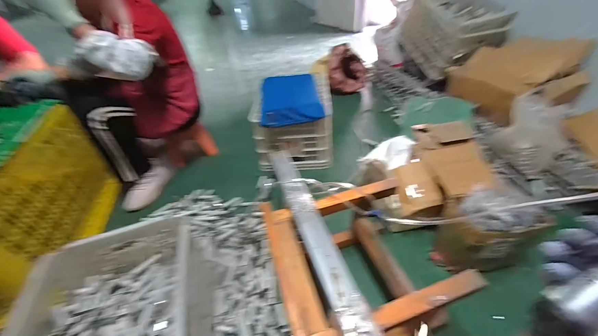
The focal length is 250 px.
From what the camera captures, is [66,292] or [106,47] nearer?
[66,292]

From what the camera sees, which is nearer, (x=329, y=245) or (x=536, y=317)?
(x=536, y=317)

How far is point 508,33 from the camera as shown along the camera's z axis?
157.5cm

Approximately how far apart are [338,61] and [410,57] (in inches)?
20.02

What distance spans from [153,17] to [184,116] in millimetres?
408

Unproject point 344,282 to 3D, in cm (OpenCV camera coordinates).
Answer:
(9.2, 23.1, 51.0)

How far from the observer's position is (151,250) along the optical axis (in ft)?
2.861

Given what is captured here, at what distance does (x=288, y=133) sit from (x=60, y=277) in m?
0.872

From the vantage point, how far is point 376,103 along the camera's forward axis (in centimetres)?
164.5

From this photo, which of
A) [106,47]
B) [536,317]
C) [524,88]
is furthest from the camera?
[524,88]

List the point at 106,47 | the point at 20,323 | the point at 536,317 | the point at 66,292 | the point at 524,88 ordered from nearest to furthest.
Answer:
1. the point at 536,317
2. the point at 20,323
3. the point at 66,292
4. the point at 106,47
5. the point at 524,88

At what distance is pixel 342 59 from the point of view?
175.9cm

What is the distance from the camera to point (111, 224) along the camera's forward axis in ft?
3.942

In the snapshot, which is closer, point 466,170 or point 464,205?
point 464,205

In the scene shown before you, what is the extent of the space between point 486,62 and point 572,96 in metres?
0.394

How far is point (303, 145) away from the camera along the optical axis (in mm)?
1176

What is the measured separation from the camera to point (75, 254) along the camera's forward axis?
0.688 metres

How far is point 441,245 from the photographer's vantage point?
85.3cm

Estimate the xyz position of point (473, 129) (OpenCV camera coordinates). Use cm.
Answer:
(87.6, -19.2, 127.0)

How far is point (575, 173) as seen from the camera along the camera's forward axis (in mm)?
1081

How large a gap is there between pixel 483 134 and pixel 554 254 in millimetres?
1268

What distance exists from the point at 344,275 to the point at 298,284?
0.100 metres

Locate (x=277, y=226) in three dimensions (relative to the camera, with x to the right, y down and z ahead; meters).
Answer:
(-0.054, 0.151, 0.653)
